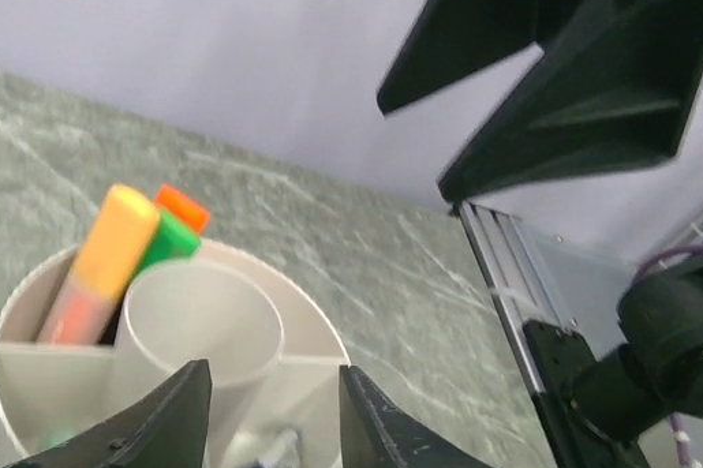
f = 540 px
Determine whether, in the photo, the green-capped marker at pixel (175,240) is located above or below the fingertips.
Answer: above
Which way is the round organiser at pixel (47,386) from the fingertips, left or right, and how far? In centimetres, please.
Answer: 9.1 cm left
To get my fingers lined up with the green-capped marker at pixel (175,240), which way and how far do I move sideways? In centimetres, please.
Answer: 4.5 cm left
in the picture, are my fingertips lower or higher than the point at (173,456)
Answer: higher
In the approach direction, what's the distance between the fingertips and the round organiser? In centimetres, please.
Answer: 2.7 cm
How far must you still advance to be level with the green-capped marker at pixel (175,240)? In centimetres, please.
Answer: 8.2 cm
